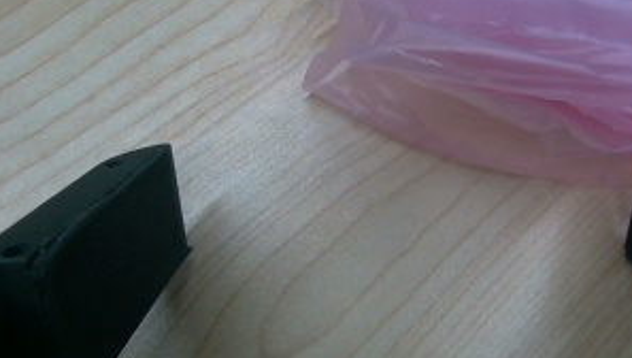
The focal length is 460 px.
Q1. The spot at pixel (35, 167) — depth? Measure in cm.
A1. 11.0 cm.

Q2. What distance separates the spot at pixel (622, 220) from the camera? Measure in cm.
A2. 9.3 cm.

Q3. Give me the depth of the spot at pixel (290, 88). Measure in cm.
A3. 11.2 cm.

